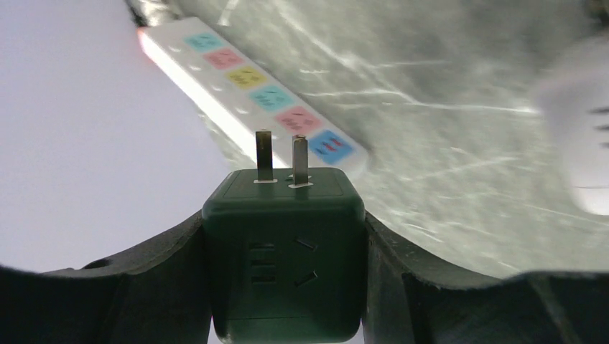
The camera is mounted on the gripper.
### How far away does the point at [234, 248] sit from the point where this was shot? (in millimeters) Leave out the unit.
104

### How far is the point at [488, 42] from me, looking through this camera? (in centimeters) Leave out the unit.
16.5

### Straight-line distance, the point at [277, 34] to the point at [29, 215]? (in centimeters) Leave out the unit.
49.4

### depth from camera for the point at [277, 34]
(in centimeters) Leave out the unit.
29.7

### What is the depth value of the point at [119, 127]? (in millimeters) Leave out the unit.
556

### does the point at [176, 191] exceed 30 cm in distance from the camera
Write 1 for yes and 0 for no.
1

